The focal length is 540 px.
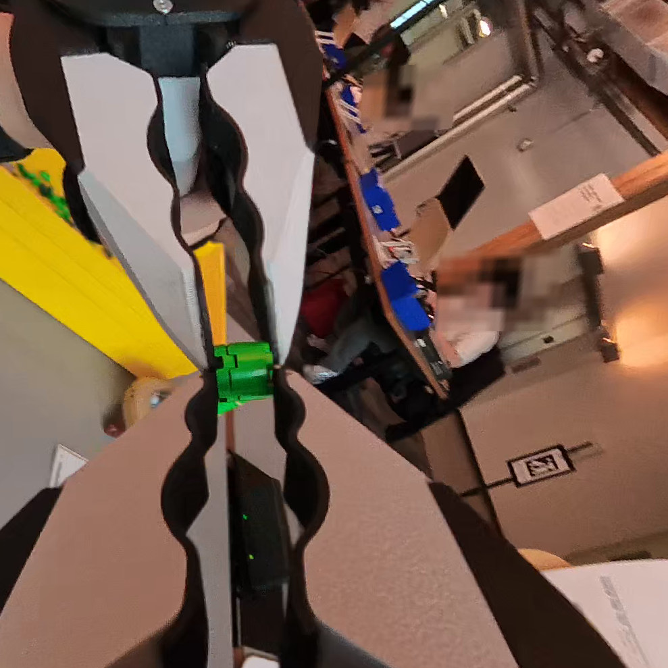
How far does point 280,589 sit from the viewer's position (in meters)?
0.660

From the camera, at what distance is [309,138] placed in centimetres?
17.5

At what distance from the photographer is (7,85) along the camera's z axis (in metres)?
0.236

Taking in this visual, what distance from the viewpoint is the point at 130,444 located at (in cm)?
9.9
